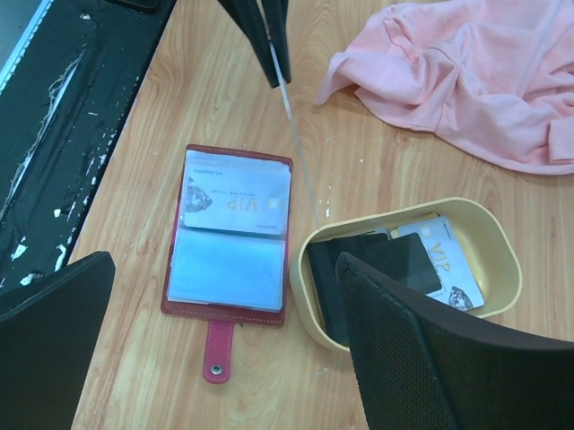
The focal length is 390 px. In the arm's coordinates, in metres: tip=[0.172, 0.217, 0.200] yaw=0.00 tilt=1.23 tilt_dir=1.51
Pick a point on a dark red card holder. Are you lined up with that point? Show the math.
Dark red card holder: at (223, 315)
Going straight down, the gripper lands at: (194, 313)
Error right in the picture ~ 0.024 m
Error up in the picture ~ -0.002 m
Picture right, in the arm's axes = (cos(yaw), sin(yaw)) = (cos(0.00), sin(0.00)) = (1.000, 0.000)
Picture up, in the arm's axes = (-sin(yaw), cos(yaw)) = (0.000, 1.000)
Move = error right * picture right + error up * picture up = 0.024 * (1.000, 0.000) + (-0.002) * (0.000, 1.000) = (0.024, -0.002) m
Goal = tip + move = (0.172, 0.217) + (0.024, -0.002) = (0.196, 0.215) m
Distance to move = sqrt(0.024**2 + (-0.002)**2) = 0.024 m
Lined up (within 0.02 m)? 0.024 >= 0.02, so no
